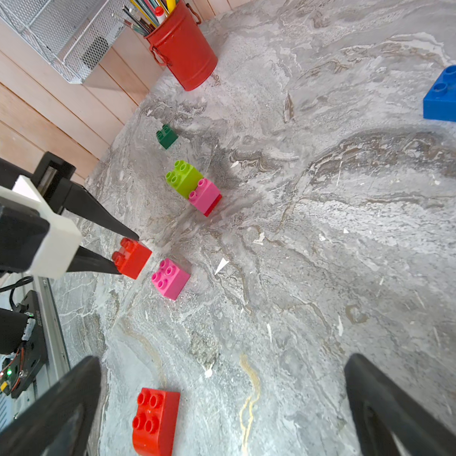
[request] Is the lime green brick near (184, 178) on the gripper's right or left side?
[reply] Left.
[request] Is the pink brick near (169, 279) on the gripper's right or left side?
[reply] Left.
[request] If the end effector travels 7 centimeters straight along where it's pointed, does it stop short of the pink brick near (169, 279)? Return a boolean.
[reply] True
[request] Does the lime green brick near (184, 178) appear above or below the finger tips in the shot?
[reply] Above.
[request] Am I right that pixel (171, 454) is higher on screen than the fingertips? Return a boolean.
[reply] False.
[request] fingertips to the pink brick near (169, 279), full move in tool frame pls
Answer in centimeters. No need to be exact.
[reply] 6 centimeters to the left, 9 centimeters down, 17 centimeters forward.
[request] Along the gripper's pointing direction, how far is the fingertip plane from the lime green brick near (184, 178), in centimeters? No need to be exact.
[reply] ~22 centimeters.
